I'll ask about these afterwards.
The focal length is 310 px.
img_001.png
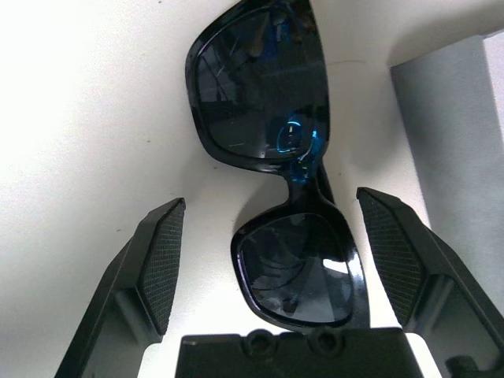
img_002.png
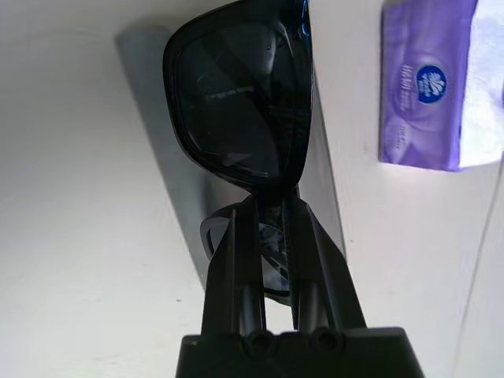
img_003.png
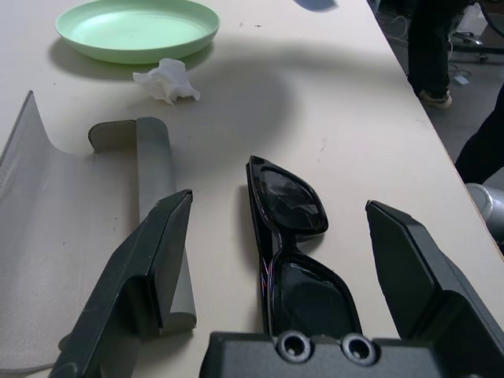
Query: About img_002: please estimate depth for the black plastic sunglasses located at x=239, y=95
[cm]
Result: 11.8
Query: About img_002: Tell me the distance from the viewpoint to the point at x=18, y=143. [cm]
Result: 15.5
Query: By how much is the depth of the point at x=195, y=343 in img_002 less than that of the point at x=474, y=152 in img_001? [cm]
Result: 5.1
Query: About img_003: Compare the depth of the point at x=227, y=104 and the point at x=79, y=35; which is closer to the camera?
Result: point at x=227, y=104
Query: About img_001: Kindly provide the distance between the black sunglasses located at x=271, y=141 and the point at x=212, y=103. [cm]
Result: 2.9
